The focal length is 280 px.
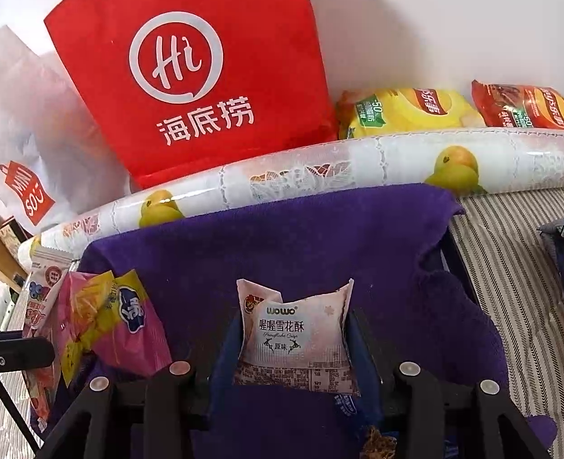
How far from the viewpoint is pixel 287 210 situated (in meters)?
0.207

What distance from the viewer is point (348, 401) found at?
0.124 metres

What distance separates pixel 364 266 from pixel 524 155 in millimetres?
178

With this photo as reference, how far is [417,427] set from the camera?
4.9 centimetres

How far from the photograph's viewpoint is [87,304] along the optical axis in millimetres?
151

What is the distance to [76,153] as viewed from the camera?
24.6cm

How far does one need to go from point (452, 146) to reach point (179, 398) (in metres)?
0.226

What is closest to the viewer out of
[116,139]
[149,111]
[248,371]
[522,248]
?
[248,371]

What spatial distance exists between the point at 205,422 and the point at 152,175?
272 mm

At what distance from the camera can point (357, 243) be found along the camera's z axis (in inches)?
7.47

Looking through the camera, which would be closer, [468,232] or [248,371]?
[248,371]

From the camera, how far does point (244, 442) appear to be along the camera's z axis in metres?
0.125

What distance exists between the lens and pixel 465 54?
24.1 centimetres

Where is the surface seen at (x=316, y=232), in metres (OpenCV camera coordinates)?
(0.025, 0.002, 0.201)

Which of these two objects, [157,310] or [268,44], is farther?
[157,310]

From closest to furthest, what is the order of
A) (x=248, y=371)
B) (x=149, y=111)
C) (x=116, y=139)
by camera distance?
(x=248, y=371)
(x=149, y=111)
(x=116, y=139)

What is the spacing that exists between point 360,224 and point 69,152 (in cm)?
31.2

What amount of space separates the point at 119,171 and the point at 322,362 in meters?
0.316

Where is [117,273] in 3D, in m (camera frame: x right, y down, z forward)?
(-0.166, 0.042, 0.242)

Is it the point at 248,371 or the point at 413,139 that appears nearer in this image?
the point at 248,371

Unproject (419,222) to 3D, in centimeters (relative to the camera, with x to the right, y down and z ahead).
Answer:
(9.1, -0.5, 16.9)

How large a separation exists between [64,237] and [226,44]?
10.75 inches

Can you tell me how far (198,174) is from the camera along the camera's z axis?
22.4 cm
